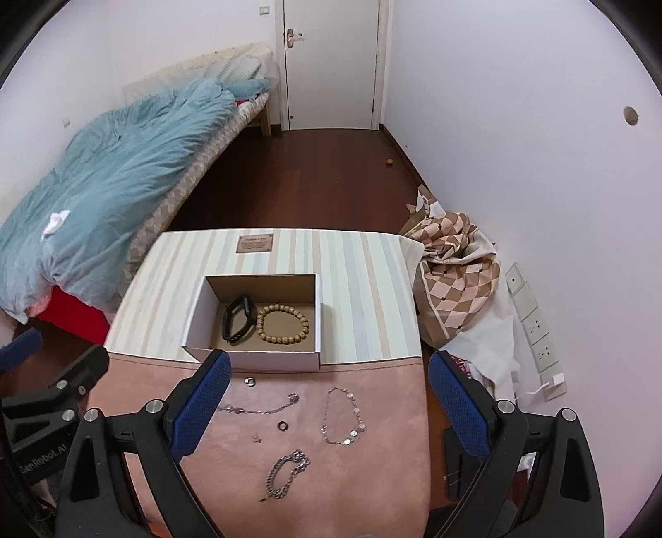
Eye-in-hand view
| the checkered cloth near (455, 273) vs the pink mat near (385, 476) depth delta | 0.517 m. |
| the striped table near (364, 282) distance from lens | 0.439 m. |
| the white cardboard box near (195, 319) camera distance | 0.318 m. |
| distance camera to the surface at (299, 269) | 0.456 m. |
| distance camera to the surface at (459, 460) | 0.551 m. |
